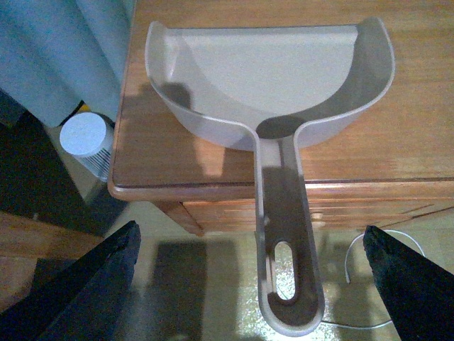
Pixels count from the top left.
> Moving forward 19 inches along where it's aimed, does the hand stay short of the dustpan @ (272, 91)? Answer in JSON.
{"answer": false}
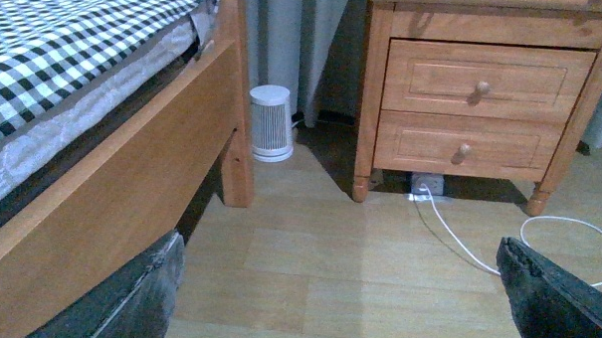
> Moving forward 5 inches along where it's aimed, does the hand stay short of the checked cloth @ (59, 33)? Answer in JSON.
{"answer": true}
